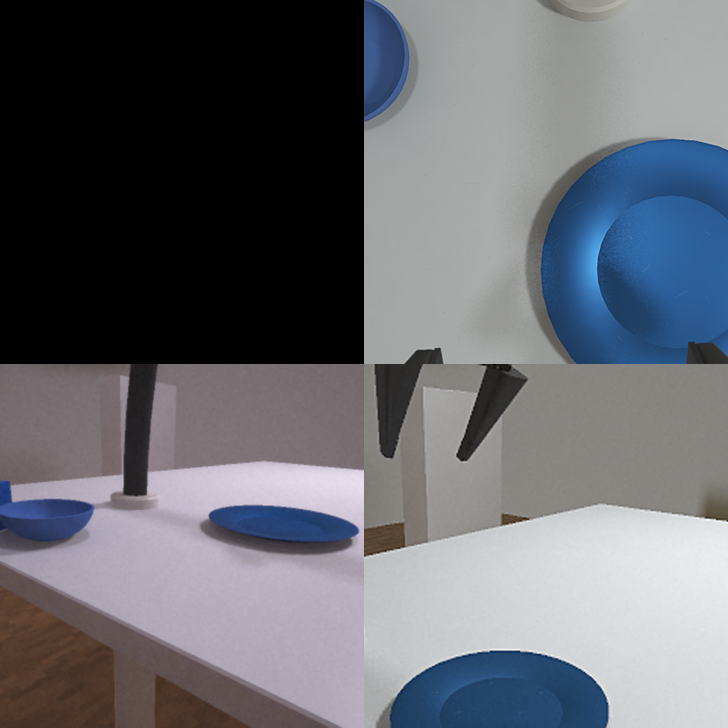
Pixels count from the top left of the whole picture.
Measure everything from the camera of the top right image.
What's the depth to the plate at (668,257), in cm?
35.5 centimetres
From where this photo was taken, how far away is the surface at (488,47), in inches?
15.5 inches
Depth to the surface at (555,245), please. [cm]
35.5 centimetres
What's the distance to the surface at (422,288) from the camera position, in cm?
37.5 centimetres
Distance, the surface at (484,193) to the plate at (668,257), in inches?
6.5 inches
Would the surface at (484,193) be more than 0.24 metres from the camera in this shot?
yep
